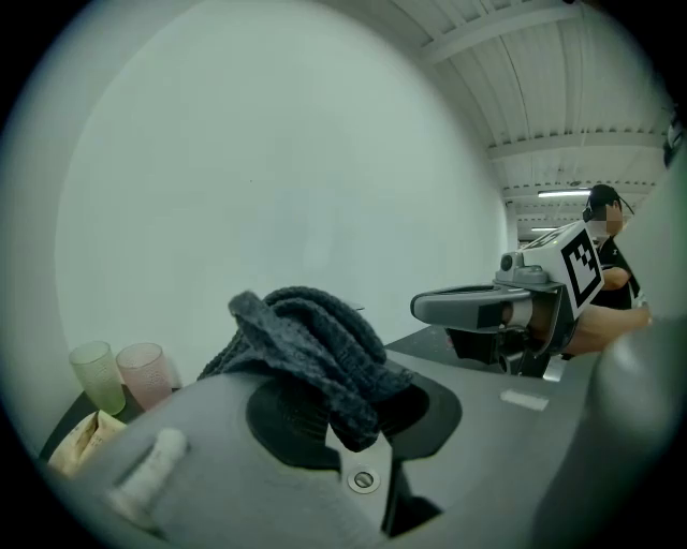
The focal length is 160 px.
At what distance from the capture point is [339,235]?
1.171 ft

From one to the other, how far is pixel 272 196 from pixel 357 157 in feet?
0.836

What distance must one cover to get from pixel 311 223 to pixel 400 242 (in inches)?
11.26

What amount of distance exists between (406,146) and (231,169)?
568 millimetres

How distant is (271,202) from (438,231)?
640 mm

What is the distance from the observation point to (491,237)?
138.6 centimetres

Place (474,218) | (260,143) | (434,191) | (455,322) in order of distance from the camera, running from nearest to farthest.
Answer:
1. (455,322)
2. (260,143)
3. (434,191)
4. (474,218)

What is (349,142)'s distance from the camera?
354 millimetres

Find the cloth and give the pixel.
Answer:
[313, 345]

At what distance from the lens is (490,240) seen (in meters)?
1.350

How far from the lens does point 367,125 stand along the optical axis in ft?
1.261

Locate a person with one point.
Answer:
(608, 241)

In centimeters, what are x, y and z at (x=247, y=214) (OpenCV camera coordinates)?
(-16.9, -9.7, 24.7)

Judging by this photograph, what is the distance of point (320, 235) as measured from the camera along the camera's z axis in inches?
13.03

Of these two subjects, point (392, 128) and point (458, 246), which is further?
point (458, 246)

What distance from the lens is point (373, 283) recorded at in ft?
1.380

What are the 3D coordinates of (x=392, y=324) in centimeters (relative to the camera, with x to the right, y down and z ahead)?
(14.5, 16.4, 47.5)

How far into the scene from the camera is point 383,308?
449mm

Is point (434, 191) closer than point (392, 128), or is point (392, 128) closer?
point (392, 128)
